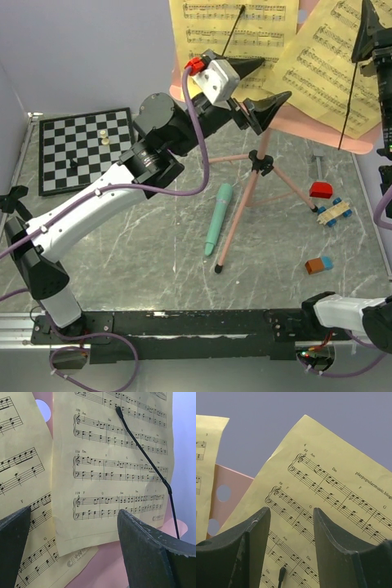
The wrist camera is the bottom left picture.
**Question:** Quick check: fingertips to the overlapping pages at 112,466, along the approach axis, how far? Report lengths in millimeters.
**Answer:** Roughly 69 millimeters ahead of the tips.

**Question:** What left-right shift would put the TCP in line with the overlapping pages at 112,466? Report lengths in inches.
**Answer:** Maybe 1.6 inches to the right.

